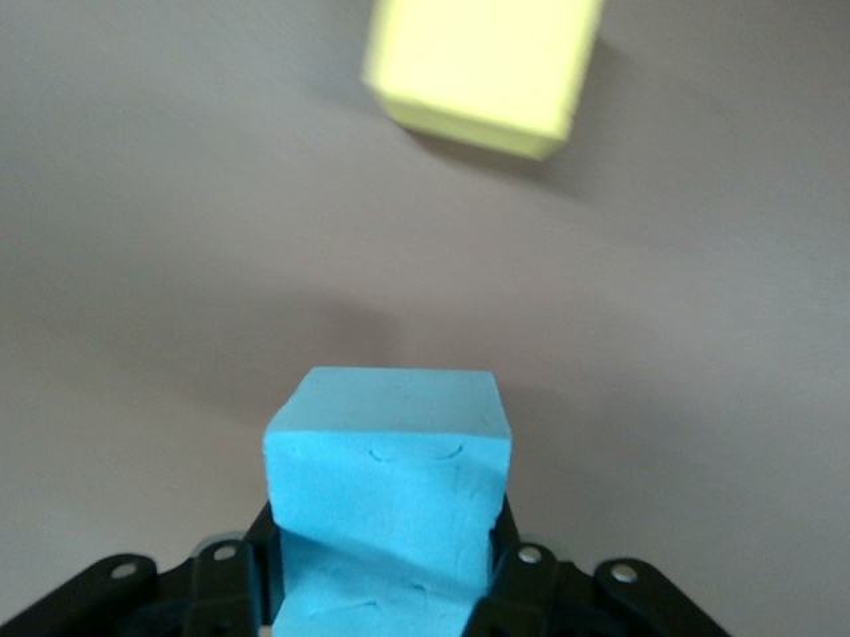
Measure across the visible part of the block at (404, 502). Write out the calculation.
Physical size ≈ 5.5 cm
Opposite edges: (271, 502), (501, 502)
Size in the image = 501 - 271 = 230 px
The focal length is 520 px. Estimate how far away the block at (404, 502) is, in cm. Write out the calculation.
Depth = focal length × physical size / size in the image = 520 × 5.5 / 230 = 12.4 cm
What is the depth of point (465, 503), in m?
0.122
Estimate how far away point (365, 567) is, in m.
0.127
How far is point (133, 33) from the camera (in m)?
0.231
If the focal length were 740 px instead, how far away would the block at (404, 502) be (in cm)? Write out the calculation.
Depth = focal length × physical size / size in the image = 740 × 5.5 / 230 = 17.7 cm
